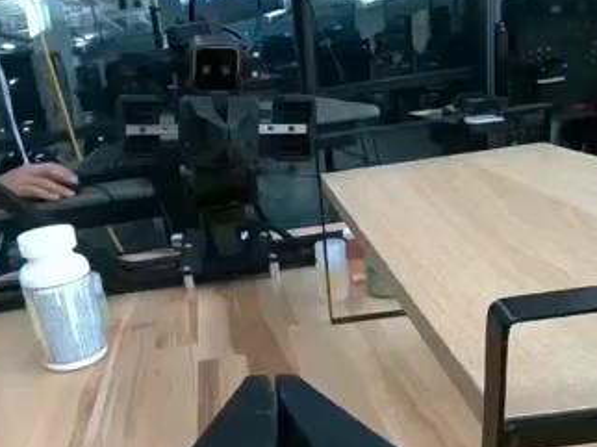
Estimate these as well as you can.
Tell me the width of the white bottle at (56,277) in the real world. Answer: About 6.9cm, judging by the image.
How much does the white bottle at (56,277) measure along its longest side? Answer: Roughly 14.0cm at its longest.
How far back from the lens is the white bottle at (56,277)? Answer: 56.2cm or so.
At what distance from the camera does the white cap at (49,240) appear? Answer: It's about 56.6cm away.
